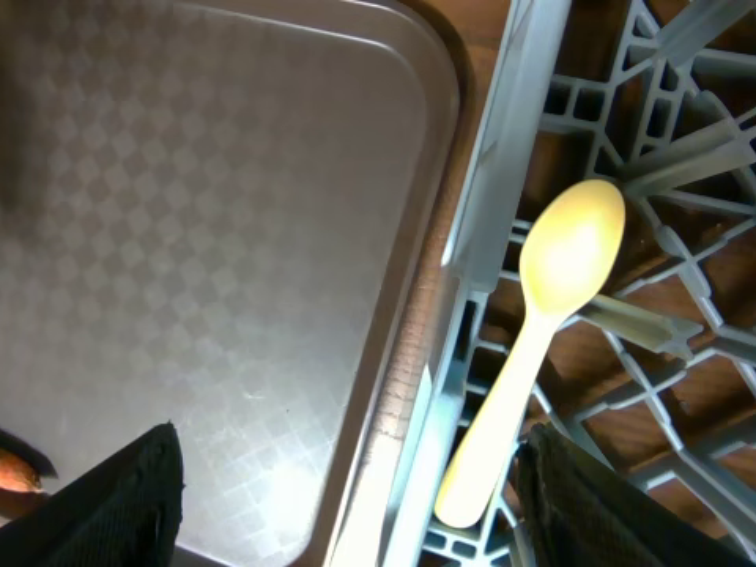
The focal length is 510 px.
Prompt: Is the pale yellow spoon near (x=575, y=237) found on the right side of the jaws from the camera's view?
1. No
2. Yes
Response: 2.

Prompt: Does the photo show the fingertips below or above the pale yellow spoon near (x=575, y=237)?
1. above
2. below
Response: 2.

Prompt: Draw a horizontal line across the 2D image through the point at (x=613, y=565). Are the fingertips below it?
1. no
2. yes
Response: 1.

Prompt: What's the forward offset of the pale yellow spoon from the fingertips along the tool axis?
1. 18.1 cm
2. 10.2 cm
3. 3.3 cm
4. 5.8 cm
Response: 2.

